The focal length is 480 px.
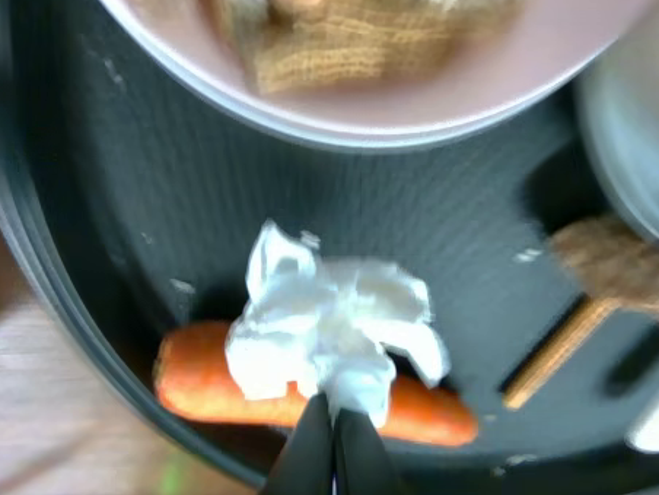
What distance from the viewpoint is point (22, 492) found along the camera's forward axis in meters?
0.211

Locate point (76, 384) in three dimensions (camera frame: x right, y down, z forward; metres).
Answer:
(-0.096, 0.052, 0.181)

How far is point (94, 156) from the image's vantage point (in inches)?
5.33

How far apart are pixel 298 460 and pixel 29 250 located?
10.8 centimetres

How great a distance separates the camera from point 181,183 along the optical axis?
14.2 centimetres

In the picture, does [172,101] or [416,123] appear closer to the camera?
[416,123]

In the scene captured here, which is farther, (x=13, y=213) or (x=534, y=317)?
(x=534, y=317)

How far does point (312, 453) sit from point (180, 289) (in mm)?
104

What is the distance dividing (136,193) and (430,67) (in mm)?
92

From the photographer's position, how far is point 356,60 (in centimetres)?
9.7

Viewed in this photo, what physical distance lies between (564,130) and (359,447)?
121 mm

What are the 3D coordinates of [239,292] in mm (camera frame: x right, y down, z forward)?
(-31, 16, 163)

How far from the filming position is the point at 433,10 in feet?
0.323

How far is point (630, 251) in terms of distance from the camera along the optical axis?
0.474 feet

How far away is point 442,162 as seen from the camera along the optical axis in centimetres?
14.6

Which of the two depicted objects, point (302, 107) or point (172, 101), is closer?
point (302, 107)

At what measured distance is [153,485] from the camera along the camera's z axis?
0.216 m

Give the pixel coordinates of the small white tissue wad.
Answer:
(331, 323)
